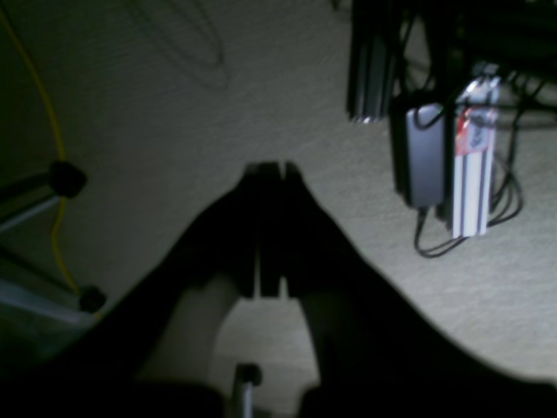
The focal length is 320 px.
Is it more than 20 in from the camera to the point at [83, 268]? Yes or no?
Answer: yes
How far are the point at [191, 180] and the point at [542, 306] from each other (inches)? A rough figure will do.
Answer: 36
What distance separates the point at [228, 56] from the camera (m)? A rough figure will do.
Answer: 0.57
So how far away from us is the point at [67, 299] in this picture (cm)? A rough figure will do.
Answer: 93
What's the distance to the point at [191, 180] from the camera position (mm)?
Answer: 698
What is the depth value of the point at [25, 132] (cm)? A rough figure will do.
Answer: 71
